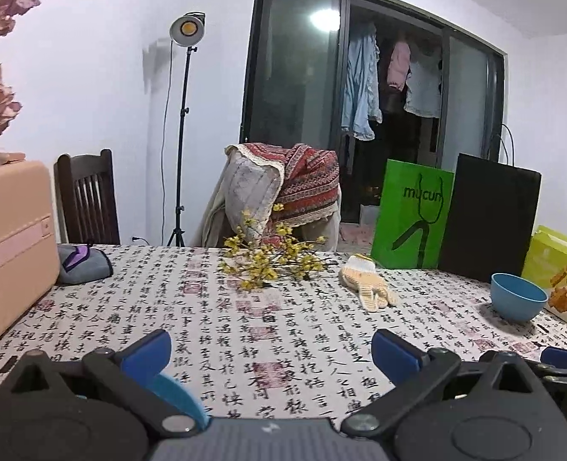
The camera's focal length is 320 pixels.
Input: Okay, the spot at (463, 165) versus the blue dish @ (180, 397): which one's closer to the camera?
Output: The blue dish @ (180, 397)
Input: How much distance separates the camera from the spot at (382, 50)? (Unit: m)
Output: 2.61 metres
Input: Given the spot at (485, 132) and the spot at (149, 269), return the one farther from the camera.
Output: The spot at (485, 132)
Input: As seen in the photo, which lies farther from the camera: the spot at (365, 246) or the spot at (208, 340)?
Output: The spot at (365, 246)
Input: Looking at this photo, what's the depth of the spot at (422, 90)? (Unit: m)
Output: 2.84 metres
Input: Q: distance between the blue dish @ (180, 397) and the spot at (382, 50)? (Unit: m)
Output: 3.23 metres
